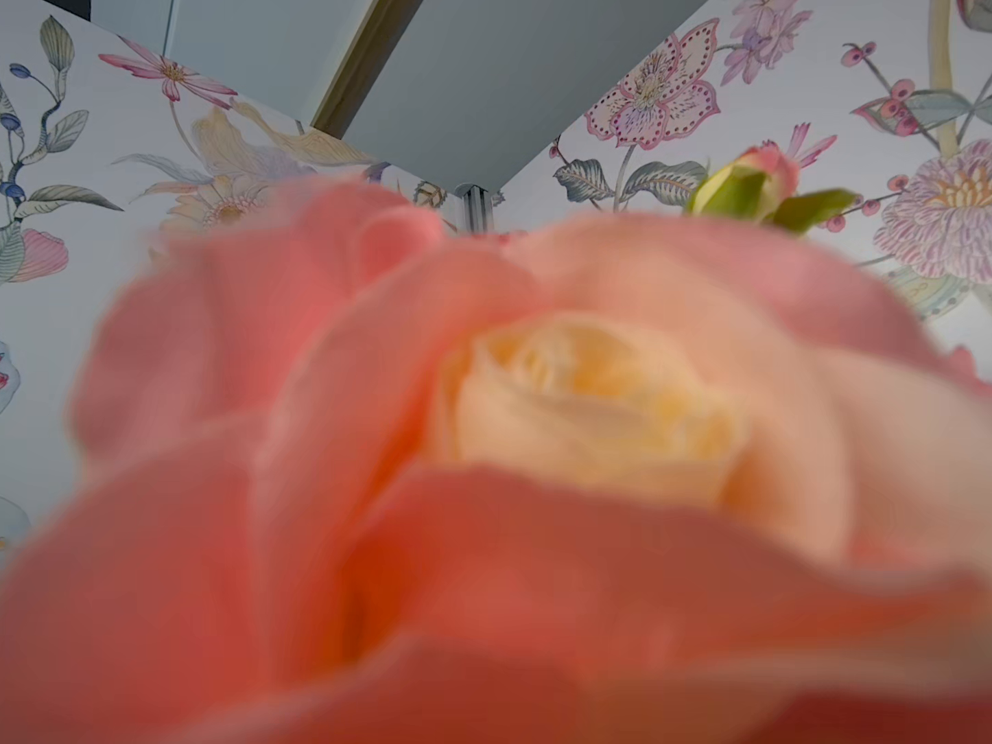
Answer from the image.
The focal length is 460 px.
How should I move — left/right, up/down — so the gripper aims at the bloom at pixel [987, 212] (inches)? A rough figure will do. 13 to the right, 2 up
